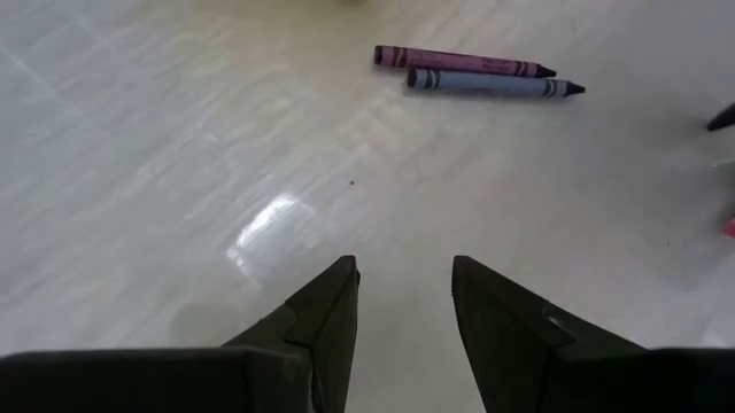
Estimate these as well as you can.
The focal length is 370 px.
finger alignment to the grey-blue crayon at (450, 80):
Right by 2.7 cm / up by 5.3 cm
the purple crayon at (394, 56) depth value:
17.1 cm
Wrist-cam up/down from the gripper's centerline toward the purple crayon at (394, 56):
Up
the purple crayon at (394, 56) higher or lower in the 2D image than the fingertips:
Higher
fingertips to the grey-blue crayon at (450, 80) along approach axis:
8.6 cm
